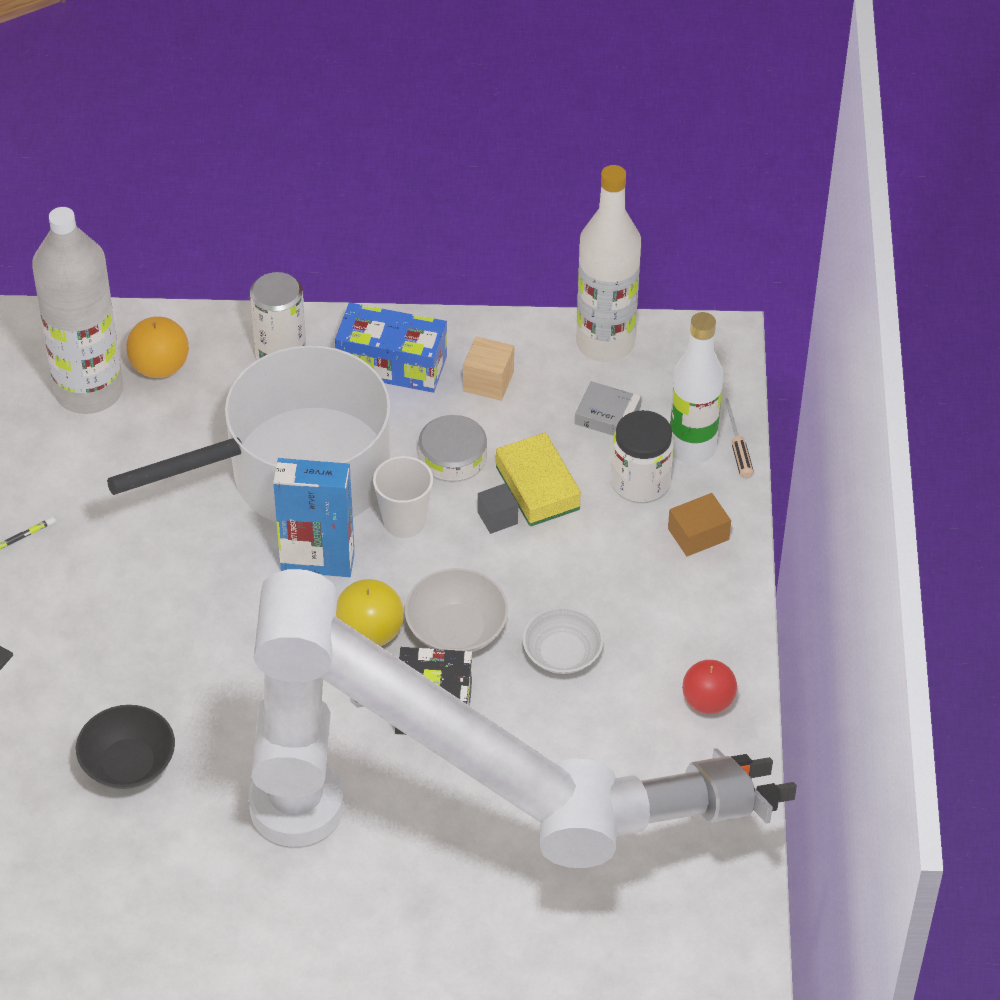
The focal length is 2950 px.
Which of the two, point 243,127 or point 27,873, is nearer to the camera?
point 27,873

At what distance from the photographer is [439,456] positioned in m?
3.641

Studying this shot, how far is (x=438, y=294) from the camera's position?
482.2 cm

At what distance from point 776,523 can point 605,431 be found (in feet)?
2.883

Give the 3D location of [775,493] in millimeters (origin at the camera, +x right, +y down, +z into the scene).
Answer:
(426, -10, 4565)

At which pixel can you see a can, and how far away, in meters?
(453, 447), 3.650 meters

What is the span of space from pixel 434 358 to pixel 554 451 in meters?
0.199

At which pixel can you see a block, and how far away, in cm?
(699, 524), 357.2 cm

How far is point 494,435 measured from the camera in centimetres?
370.8

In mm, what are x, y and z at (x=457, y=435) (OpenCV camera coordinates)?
(-53, -80, 3662)

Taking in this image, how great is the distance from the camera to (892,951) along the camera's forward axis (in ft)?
9.467

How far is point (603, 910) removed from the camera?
327.8 cm

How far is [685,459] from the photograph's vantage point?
3.677m

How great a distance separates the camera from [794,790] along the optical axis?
3249mm

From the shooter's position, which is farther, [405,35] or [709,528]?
[405,35]

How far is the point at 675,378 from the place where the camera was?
141.24 inches

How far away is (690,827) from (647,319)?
0.777m

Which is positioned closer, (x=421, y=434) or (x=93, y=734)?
(x=93, y=734)

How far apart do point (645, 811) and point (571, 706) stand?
0.303m
